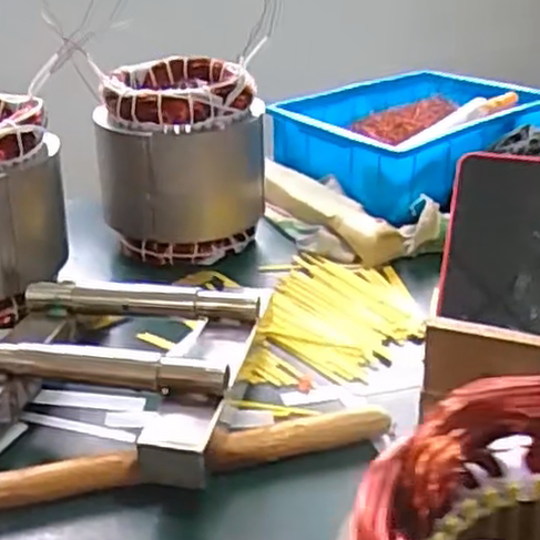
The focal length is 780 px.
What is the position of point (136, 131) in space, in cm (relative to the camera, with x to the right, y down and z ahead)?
(-11.4, -11.9, 65.4)

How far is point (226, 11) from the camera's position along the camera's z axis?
4.307 ft

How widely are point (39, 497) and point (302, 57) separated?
1426 mm

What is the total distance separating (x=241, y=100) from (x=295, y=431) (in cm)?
29.8

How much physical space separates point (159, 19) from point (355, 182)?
65.8 cm

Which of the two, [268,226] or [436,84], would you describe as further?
[436,84]

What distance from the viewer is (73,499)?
0.46m

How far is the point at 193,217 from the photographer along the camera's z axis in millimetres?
738

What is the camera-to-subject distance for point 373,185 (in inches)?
31.30

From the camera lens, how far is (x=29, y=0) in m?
0.98

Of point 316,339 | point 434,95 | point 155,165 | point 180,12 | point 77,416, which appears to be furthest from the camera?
point 180,12

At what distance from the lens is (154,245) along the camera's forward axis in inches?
27.48

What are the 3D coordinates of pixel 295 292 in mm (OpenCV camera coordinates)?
(21, 17, 669)

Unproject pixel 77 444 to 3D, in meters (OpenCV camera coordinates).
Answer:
(-0.124, 0.111, 0.507)

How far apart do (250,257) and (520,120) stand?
34.4cm

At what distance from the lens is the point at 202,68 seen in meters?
0.74

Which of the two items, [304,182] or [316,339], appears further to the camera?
[304,182]

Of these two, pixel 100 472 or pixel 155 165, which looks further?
pixel 155 165

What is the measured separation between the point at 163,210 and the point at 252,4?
728 millimetres

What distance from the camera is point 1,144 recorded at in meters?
0.56

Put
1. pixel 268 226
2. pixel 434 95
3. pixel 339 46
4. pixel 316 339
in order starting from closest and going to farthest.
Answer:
pixel 316 339, pixel 268 226, pixel 434 95, pixel 339 46

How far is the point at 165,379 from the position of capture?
47.3cm

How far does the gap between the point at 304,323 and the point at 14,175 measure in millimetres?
250
